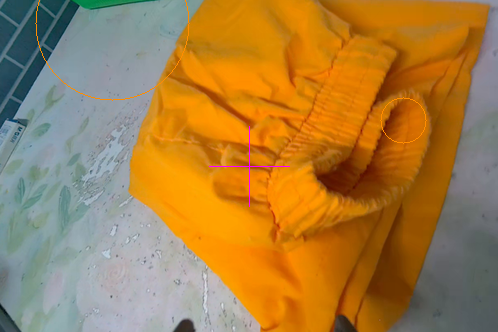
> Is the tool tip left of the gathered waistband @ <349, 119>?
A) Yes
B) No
A
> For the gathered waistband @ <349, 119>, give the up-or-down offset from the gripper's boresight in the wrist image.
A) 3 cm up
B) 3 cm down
A
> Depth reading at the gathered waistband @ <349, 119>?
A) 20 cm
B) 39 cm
A
